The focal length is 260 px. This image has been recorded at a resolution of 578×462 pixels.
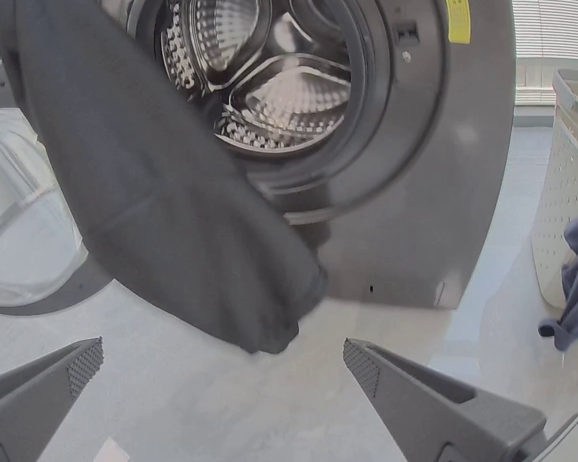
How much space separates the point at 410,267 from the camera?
40.3 cm

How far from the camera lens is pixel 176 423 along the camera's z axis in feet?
1.392

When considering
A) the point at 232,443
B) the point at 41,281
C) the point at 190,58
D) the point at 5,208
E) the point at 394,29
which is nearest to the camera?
the point at 394,29

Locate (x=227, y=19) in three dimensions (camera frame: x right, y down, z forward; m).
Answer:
(-0.109, -0.465, 0.454)

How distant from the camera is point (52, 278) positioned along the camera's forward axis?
0.289m

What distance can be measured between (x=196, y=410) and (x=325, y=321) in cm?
31.7

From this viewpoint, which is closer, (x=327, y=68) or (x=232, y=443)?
(x=232, y=443)

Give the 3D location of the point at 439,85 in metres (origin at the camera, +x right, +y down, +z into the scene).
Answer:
(0.146, -0.128, 0.213)

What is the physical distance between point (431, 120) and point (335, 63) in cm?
33.0

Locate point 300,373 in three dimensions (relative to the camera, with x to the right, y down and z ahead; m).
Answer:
(0.033, 0.268, 0.469)

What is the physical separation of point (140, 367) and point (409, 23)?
2.534 feet

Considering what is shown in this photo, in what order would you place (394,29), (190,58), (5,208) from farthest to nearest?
(190,58) → (5,208) → (394,29)

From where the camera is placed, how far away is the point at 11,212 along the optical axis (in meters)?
0.233

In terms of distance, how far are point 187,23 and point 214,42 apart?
85 mm

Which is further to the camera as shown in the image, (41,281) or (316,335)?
(316,335)

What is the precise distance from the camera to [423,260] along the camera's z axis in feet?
1.255

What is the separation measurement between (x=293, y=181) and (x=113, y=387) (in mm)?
643

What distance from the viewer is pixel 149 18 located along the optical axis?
23.6 cm

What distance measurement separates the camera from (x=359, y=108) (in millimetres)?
256

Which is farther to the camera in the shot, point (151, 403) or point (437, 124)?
point (151, 403)

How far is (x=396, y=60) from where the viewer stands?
0.212 m

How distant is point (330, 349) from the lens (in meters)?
0.493

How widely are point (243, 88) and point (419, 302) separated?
0.594 m
